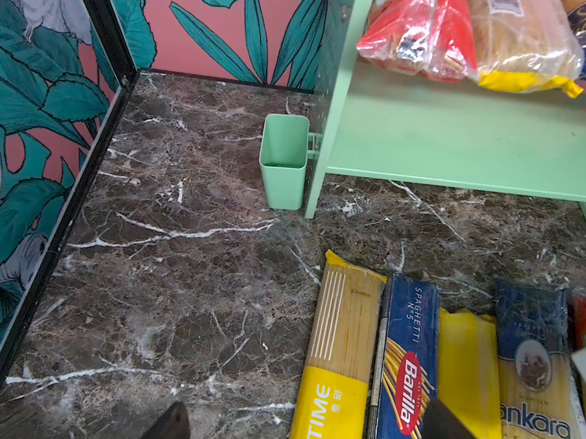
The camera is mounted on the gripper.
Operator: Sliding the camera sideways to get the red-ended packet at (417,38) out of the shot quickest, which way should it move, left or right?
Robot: Left
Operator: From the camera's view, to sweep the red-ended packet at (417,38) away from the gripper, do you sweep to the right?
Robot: Yes
